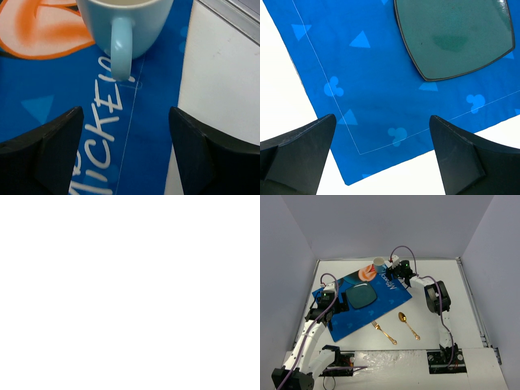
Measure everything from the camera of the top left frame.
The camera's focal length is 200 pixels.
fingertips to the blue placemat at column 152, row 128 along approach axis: 12 millimeters
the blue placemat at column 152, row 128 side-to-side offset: 27 millimeters right
